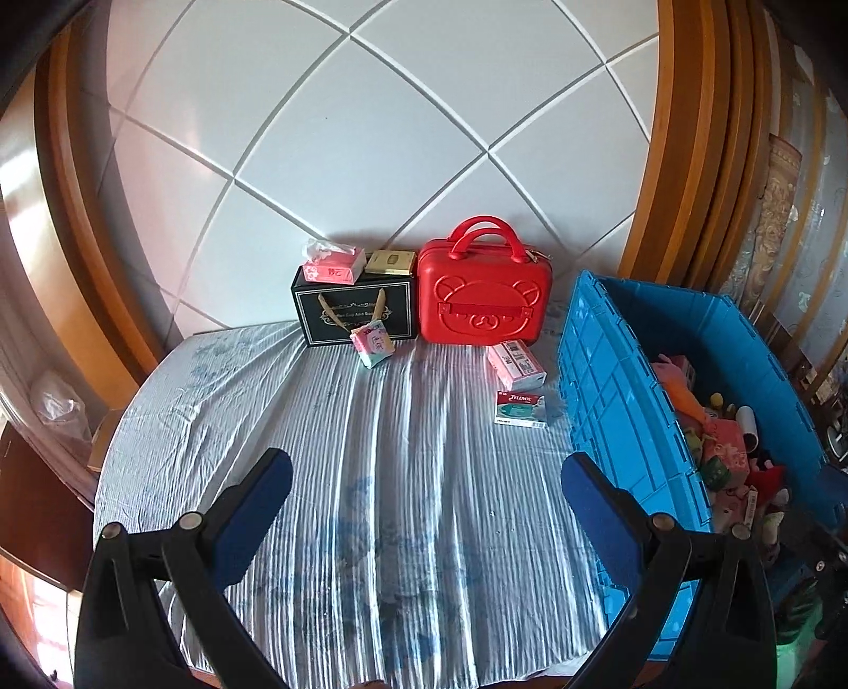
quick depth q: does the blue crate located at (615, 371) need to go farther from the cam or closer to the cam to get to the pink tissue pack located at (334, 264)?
farther
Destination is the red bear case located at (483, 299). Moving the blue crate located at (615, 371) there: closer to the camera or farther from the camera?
farther
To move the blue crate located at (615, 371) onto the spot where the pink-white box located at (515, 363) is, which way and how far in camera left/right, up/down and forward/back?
left 5.3cm, up 0.6cm and forward 31.1cm
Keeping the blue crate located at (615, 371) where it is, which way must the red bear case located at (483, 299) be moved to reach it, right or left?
right
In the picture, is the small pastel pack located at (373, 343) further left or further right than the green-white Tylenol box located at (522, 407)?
left
